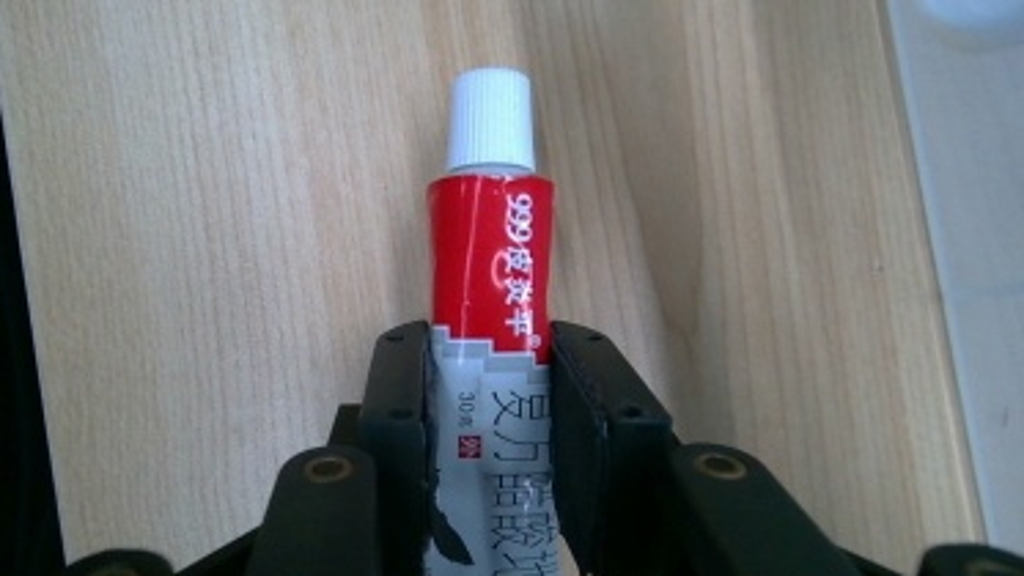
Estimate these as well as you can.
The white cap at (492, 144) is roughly 1.1 centimetres across.
